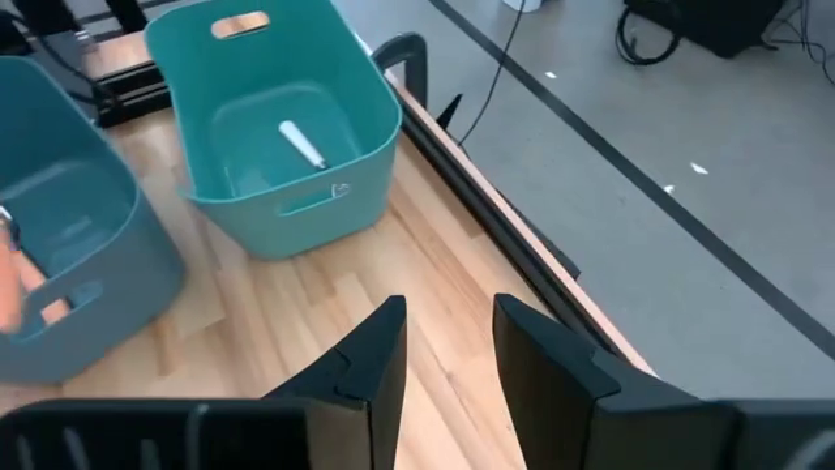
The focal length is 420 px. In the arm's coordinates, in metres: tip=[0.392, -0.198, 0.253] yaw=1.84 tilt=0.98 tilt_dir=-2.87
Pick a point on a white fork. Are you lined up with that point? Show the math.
White fork: pixel (303, 144)
Spot straight below the gripper: (432, 458)
Offset right in the image ≈ -0.138 m
Offset up in the image ≈ 0.314 m
Image right, in the arm's axes = (cos(yaw), sin(yaw)) = (cos(1.84), sin(1.84)) = (-0.266, 0.964)
Image up, in the arm's axes = (-sin(yaw), cos(yaw)) = (-0.964, -0.266)
Move = offset right · image right + offset up · image up = -0.138 · (-0.266, 0.964) + 0.314 · (-0.964, -0.266) = (-0.266, -0.217) m
New position = tip + move = (0.392, -0.198) + (-0.266, -0.217) = (0.126, -0.415) m
Distance to move = √((-0.266)² + (-0.217)²) = 0.343 m
Lined up (within 0.02 m)? 0.343 ≥ 0.02, so no
